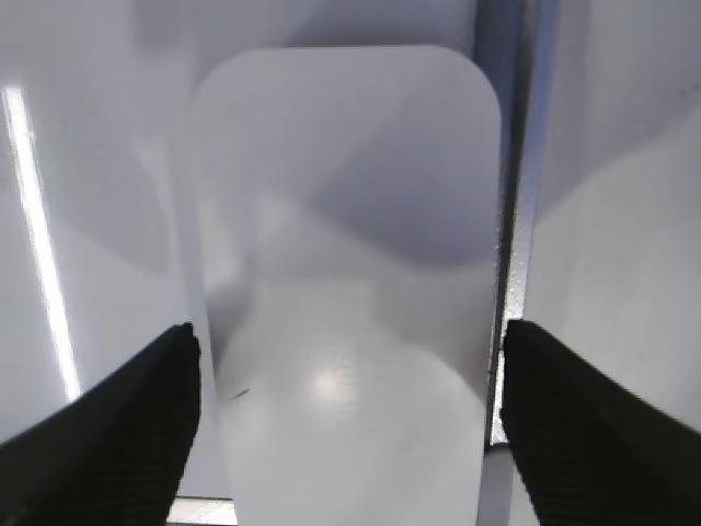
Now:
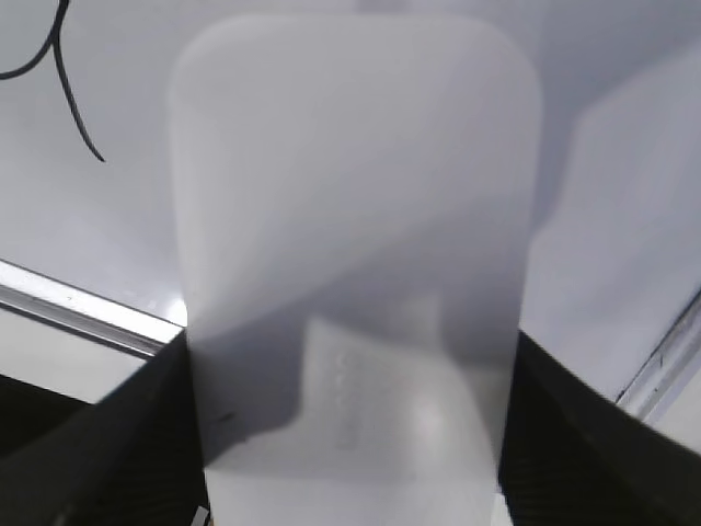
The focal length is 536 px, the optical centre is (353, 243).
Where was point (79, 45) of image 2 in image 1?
out of view
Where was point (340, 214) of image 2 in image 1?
out of view
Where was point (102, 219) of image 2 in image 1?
out of view
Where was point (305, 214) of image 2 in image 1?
out of view
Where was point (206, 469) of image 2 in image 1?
on the gripper
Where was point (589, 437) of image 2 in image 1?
on the gripper
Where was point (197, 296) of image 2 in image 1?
moved
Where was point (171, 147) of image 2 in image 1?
out of view
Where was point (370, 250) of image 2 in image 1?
out of view
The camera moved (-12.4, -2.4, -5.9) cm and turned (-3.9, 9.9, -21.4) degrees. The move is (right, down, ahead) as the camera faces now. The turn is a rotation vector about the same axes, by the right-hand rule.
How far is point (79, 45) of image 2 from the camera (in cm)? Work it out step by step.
In image 1: out of view, so can't triangulate
Depth ≈ 17.3 cm
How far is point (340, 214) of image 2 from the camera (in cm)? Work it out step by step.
In image 1: out of view, so can't triangulate
Depth ≈ 9.7 cm
